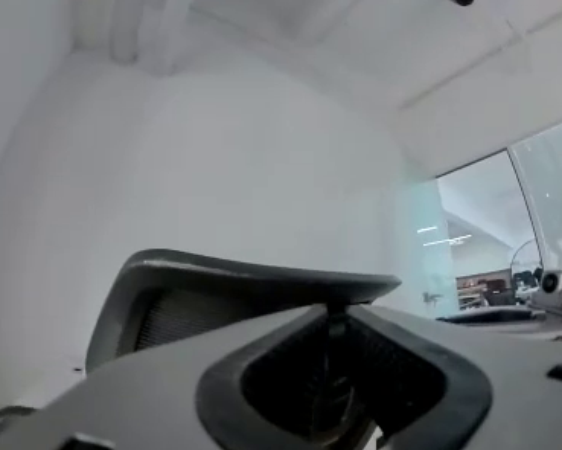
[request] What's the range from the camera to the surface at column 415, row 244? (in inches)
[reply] approx. 71.6 in
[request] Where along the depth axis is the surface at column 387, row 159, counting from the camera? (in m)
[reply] approx. 1.973 m
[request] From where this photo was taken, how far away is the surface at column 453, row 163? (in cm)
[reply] approx. 208.1 cm
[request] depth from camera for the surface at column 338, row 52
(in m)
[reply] approx. 1.942 m
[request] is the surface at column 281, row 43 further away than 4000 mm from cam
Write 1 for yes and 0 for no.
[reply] 0
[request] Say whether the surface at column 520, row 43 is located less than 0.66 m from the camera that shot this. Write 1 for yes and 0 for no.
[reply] 0
